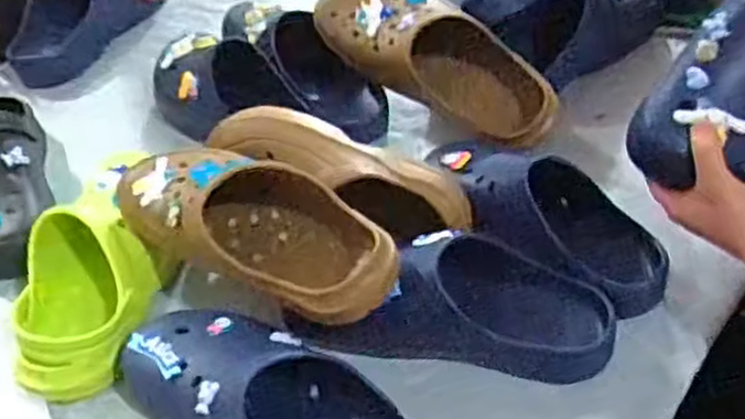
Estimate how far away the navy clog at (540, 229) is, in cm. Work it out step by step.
Opposite edges: (434, 150), (666, 294)
Actual span ≈ 25.8 cm
Span in pixels = √((666 − 434)² + (294 − 150)²) = 273 px
Focal length ≈ 790 px
Distance from the camera = focal length × actual span / span in pixels = 790 × 25.8 / 273 = 74.7 cm
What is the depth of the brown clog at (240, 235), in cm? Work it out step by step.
Opposite edges: (124, 169), (395, 289)
Actual span ≈ 26.1 cm
Span in pixels = √((395 − 124)² + (289 − 169)²) = 296 px
Distance from the camera = focal length × actual span / span in pixels = 790 × 26.1 / 296 = 69.7 cm
